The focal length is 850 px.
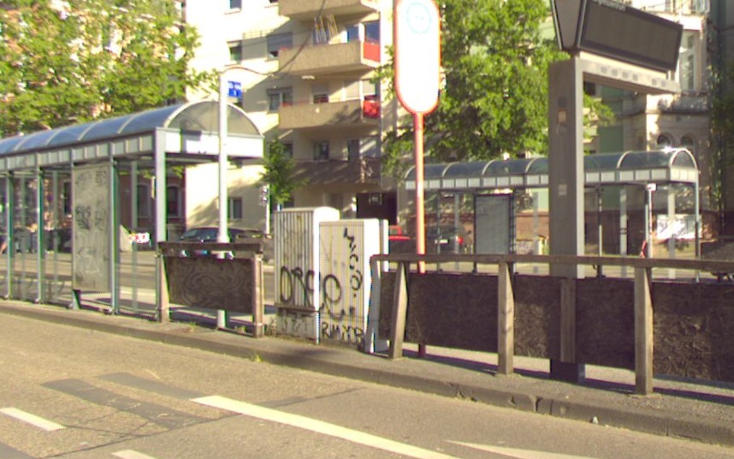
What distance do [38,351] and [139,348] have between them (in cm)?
124

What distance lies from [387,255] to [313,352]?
1.36 meters

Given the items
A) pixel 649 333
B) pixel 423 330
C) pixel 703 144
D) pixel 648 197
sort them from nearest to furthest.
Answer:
pixel 649 333 < pixel 423 330 < pixel 648 197 < pixel 703 144

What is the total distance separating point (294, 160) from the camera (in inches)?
1775

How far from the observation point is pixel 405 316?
8370mm

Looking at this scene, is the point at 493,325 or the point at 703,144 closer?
the point at 493,325

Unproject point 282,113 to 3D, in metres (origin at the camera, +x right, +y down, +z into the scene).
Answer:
(-4.02, -5.61, 43.63)

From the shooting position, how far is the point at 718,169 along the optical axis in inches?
1496

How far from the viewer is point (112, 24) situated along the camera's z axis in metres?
46.2

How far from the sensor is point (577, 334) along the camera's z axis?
6759 millimetres

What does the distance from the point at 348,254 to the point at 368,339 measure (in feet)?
2.88

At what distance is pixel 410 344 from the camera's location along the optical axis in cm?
836

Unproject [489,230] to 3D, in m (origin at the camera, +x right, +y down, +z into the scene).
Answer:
(3.35, 0.03, 22.91)

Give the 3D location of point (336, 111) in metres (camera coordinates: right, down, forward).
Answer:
(-1.34, -5.47, 41.52)

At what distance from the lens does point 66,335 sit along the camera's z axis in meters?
12.2

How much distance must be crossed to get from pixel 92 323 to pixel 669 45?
8.65 metres

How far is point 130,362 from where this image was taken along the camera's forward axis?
971 cm

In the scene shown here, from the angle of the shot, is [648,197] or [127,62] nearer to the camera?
[648,197]

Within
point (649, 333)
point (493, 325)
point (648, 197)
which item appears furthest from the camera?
point (648, 197)

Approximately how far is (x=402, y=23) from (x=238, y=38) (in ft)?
133

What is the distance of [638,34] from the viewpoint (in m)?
7.39

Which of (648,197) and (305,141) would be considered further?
(305,141)

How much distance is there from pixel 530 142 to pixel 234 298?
21010 mm
